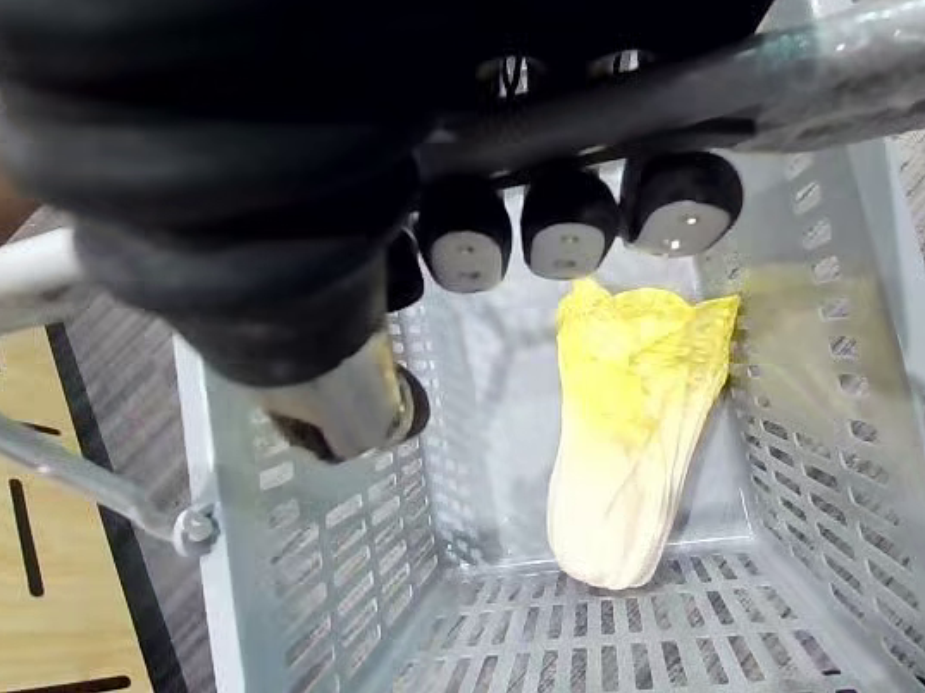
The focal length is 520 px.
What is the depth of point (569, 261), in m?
0.096
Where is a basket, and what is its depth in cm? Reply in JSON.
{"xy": [295, 559], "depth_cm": 23.0}
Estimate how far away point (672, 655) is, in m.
0.240
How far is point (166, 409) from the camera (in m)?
0.872
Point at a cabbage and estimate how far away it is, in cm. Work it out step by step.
Position in the image: (629, 418)
Opposite edges: (615, 591), (651, 288)
Size in pixels = sqrt((651 - 615)**2 + (591 - 288)**2) = 305 px
Actual size ~ 17.5 cm
Depth = focal length * actual size / size in pixels = 520 * 17.5 / 305 = 29.8 cm
